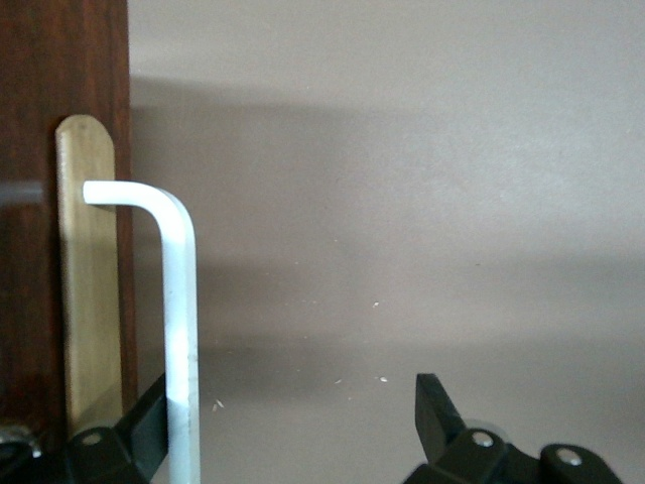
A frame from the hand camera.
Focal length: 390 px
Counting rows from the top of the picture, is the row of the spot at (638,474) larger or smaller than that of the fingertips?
The row number is larger for the spot at (638,474).
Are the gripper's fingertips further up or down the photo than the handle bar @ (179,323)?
In the photo, the gripper's fingertips appear further down.
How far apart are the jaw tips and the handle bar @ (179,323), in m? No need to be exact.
0.07 metres away.
